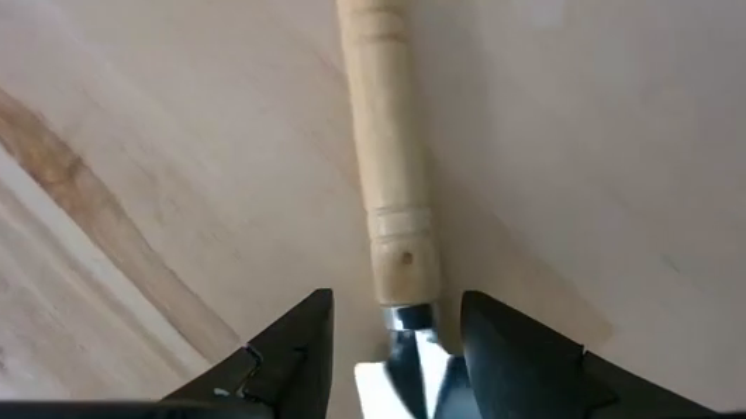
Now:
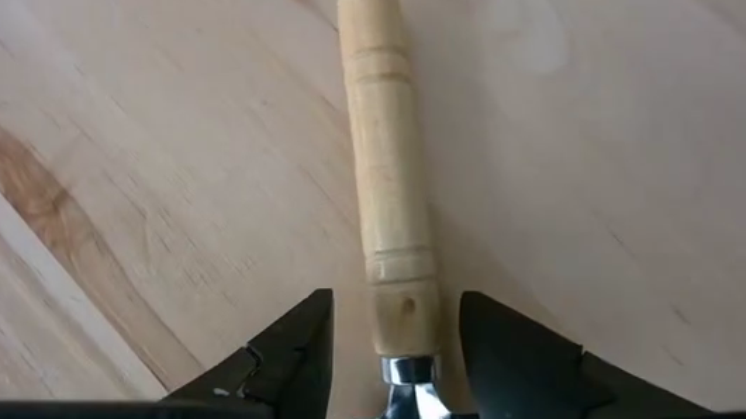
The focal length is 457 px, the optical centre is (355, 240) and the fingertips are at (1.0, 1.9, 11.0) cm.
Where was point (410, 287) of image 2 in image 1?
[408, 241]
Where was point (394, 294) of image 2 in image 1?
[394, 248]
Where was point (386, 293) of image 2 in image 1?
[386, 246]
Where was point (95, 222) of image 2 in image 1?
[109, 188]
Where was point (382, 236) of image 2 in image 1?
[381, 194]
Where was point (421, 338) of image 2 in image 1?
[420, 288]
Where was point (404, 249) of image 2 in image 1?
[402, 206]
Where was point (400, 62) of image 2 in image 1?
[396, 22]
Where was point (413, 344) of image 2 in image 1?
[412, 294]
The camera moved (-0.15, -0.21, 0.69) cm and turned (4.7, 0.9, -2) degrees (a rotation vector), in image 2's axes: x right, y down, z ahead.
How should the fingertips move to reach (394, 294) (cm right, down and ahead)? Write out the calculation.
Match in image 1: (394, 248)
Lens distortion: small
Corrected for the turn = (394, 248) rotated by (-4.7, -0.9, 2) degrees = (386, 287)
Parallax in x = 386 - 394 = -8 px, too small to triangulate
Estimated depth ≈ 11.1 cm
Right of the camera = (x - centre x) · depth / focal length = (394 - 355) · 11.1 / 457 = 0.9 cm
Down from the camera = (y - centre y) · depth / focal length = (294 - 240) · 11.1 / 457 = 1.3 cm
Offset = (right, down, depth) - fingertips = (0.9, 1.3, 11.1) - (1.0, 1.9, 11.0) = (-0.1, -0.6, 0.1) cm
Between the fingers? yes
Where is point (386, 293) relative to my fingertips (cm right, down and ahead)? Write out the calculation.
Match in image 1: (386, 246)
Lens distortion: small
Corrected for the turn = (386, 246) rotated by (-4.7, -0.9, 2) degrees = (378, 285)
Parallax in x = 378 - 386 = -8 px, too small to triangulate
Estimated depth ≈ 11.2 cm
Right of the camera = (x - centre x) · depth / focal length = (386 - 355) · 11.2 / 457 = 0.8 cm
Down from the camera = (y - centre y) · depth / focal length = (293 - 240) · 11.2 / 457 = 1.3 cm
Offset = (right, down, depth) - fingertips = (0.8, 1.3, 11.2) - (1.0, 1.9, 11.0) = (-0.2, -0.6, 0.2) cm
Between the fingers? yes
